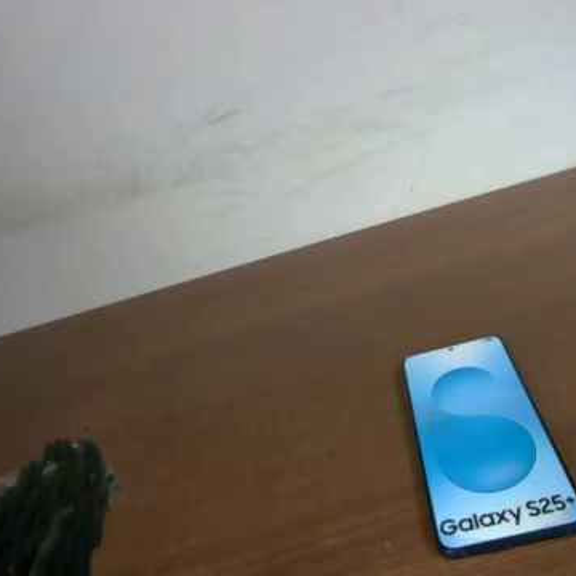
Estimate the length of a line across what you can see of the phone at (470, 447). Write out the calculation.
Actual size ≈ 7.4 cm
Edges: (421, 459), (546, 431)
Size in pixels = sqrt((546 - 421)^2 + (459 - 431)^2) = 128 px
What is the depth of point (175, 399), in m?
0.428
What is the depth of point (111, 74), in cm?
52.3
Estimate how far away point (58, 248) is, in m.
0.597
